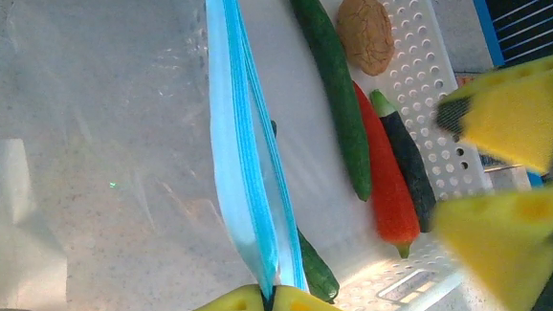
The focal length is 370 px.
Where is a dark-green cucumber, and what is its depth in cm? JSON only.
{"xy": [317, 28], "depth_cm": 36.2}
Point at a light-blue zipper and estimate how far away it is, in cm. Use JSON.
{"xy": [249, 176], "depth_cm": 9.7}
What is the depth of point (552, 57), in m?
0.17
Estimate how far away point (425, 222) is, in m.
0.40
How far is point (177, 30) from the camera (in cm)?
31.4
